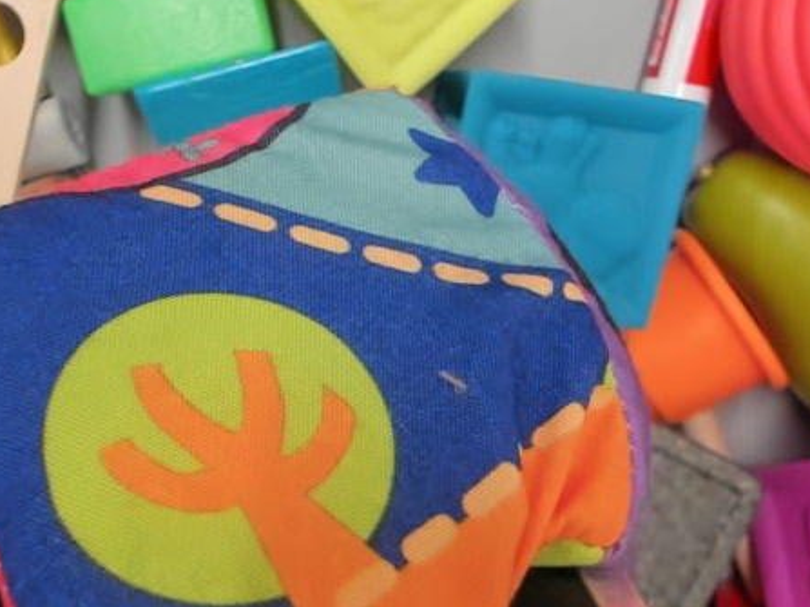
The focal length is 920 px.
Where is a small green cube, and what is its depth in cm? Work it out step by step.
Position in the image: (196, 17)
Edges: (74, 49), (264, 1)
Apparent span = √((264 − 74)² + (49 − 1)²) = 196 px
Real span ≈ 4.5 cm
Distance = focal length × real span ÷ apparent span = 920 × 4.5 ÷ 196 = 21.1 cm
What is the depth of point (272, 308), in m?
0.09
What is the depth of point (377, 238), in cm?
9.3
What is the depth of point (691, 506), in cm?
24.6
